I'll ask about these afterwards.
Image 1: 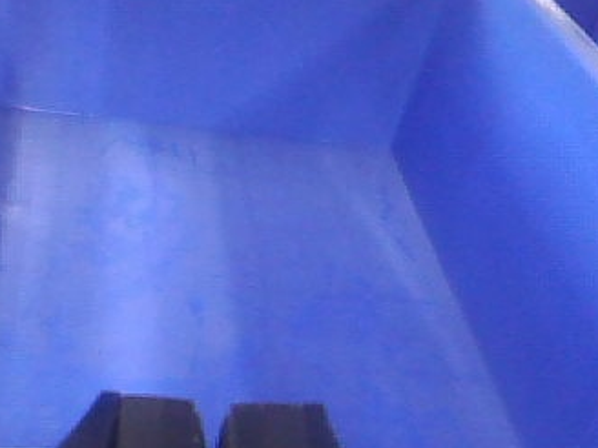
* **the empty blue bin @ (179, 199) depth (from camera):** 0.58m.
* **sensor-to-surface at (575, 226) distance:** 0.45m.
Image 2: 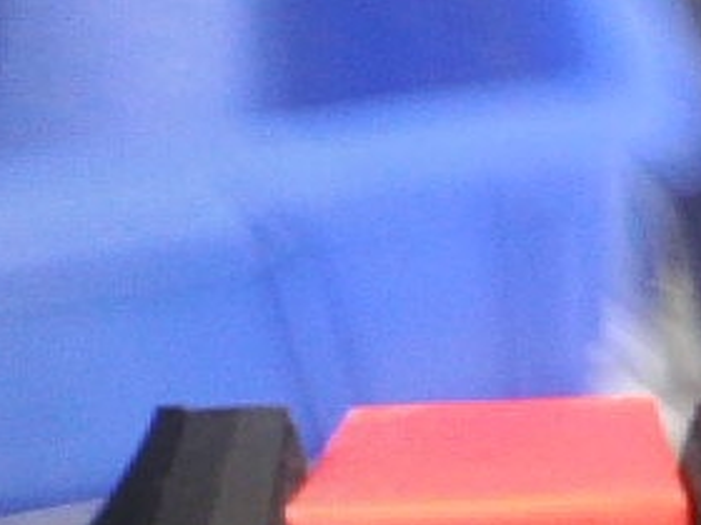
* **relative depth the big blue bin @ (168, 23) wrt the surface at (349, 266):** 0.29m.
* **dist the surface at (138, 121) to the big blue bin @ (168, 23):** 0.07m.
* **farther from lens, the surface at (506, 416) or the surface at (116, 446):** The surface at (116, 446).
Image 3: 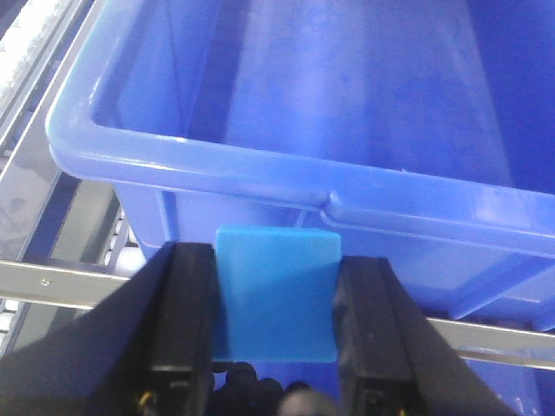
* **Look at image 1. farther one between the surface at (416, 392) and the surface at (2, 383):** The surface at (416, 392).
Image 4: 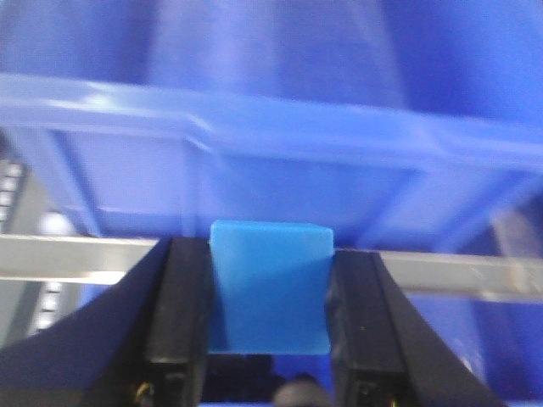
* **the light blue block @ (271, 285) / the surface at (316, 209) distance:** 0.18m.
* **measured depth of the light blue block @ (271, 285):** 0.11m.
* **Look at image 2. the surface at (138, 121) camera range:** 0.59m.
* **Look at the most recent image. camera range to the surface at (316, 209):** 0.30m.
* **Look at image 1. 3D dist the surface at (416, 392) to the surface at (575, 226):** 0.12m.
